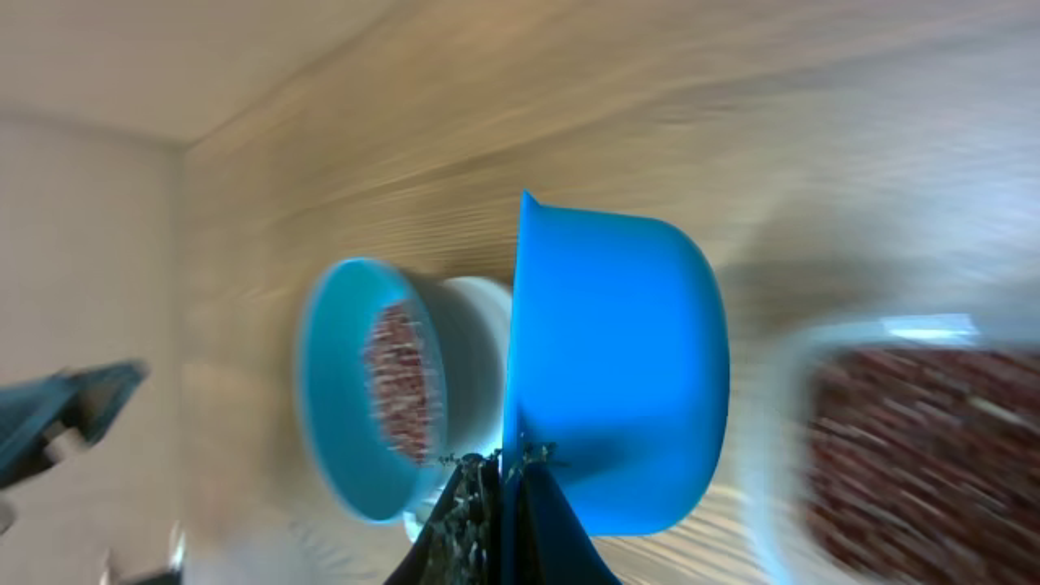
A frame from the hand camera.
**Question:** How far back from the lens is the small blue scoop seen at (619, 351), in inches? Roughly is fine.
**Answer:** 4 in.

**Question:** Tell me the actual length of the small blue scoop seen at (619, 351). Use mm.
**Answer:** 70 mm.

